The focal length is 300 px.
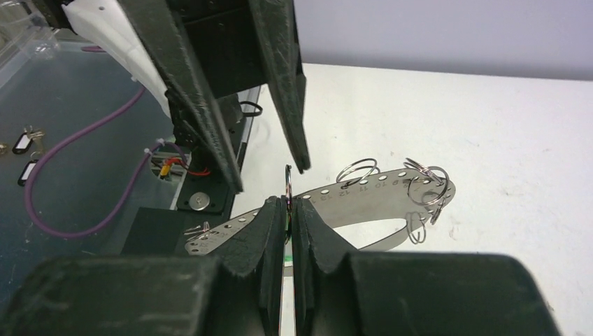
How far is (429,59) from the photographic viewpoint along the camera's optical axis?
2.083ft

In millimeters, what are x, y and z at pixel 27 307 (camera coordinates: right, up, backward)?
(-27, -14, -31)

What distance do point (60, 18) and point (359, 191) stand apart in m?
0.466

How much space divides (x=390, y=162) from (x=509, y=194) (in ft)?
0.608

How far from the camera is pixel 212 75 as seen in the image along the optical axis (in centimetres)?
14.0

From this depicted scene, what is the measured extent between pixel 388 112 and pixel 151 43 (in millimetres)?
495

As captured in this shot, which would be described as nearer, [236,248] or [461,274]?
[461,274]

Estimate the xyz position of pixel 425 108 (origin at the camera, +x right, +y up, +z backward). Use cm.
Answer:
(24.8, 11.2, -57.0)

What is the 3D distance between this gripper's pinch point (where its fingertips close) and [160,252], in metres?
0.323

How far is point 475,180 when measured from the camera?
1.568 ft

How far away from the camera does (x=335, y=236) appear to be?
95 millimetres

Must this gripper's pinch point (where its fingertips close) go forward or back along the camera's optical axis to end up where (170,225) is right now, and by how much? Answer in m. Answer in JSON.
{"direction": "forward", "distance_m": 0.276}

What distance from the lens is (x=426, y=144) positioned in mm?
519

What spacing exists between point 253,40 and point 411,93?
52.5 cm

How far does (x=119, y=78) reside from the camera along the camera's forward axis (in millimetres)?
608

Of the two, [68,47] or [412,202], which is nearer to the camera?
[412,202]

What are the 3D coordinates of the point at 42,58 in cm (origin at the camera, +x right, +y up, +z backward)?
(-54.0, 23.3, -64.1)

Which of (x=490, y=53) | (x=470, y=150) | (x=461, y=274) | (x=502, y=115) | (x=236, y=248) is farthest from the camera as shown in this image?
(x=490, y=53)

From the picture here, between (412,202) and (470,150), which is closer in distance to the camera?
(412,202)

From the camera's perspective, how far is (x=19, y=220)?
430 mm

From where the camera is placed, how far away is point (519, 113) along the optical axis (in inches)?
22.23

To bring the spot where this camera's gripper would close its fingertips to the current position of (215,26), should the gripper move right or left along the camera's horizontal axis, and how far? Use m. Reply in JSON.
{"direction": "left", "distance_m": 0.032}

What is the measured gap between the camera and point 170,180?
0.469 metres

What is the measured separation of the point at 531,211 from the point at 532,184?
0.054 m

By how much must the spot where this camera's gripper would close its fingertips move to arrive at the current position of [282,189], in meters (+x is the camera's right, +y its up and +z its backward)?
(-0.014, -0.015, -0.315)

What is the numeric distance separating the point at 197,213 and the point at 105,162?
0.625 ft

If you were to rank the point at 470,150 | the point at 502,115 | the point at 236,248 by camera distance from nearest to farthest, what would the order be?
the point at 236,248, the point at 470,150, the point at 502,115
